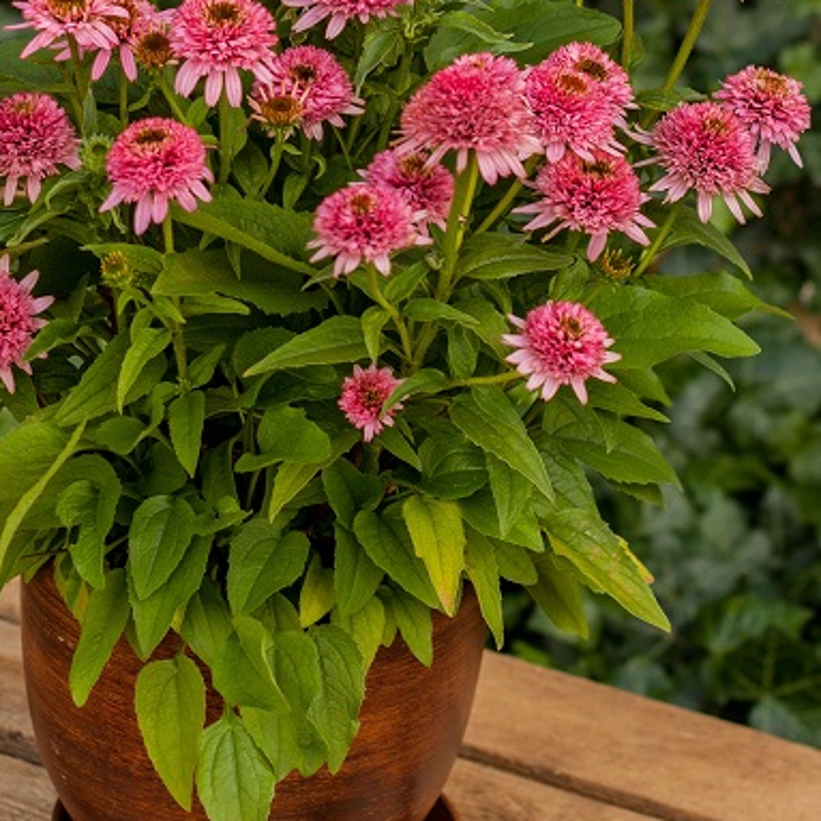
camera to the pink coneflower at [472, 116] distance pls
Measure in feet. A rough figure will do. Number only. 4
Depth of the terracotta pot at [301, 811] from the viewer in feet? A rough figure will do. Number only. 5
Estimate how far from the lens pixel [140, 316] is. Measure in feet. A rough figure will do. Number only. 5
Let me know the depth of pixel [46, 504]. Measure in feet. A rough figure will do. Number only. 5
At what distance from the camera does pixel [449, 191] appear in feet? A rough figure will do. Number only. 5
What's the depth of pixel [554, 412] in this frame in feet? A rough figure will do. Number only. 5
